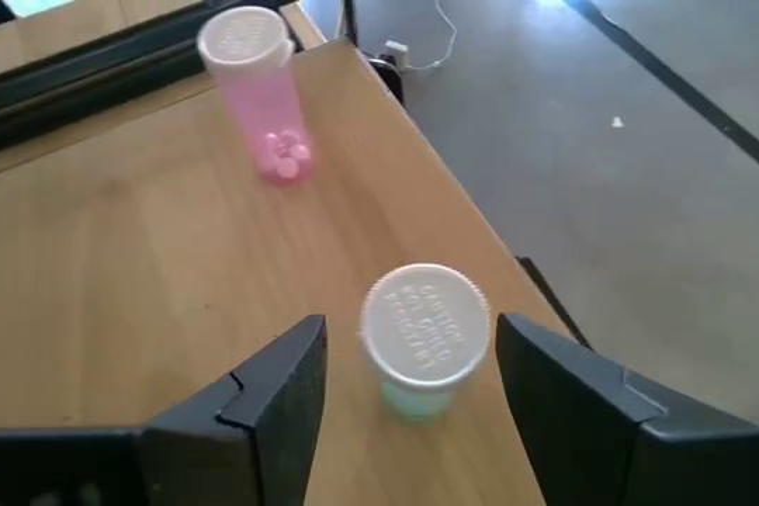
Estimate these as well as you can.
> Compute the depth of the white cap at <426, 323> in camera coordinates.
0.090 metres.
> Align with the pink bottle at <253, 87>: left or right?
Left.
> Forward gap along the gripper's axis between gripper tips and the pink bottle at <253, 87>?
0.051 metres.
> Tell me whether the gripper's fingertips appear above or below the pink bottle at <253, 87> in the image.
Below.
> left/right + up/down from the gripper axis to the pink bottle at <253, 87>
0.048 metres to the left, then 0.055 metres up.
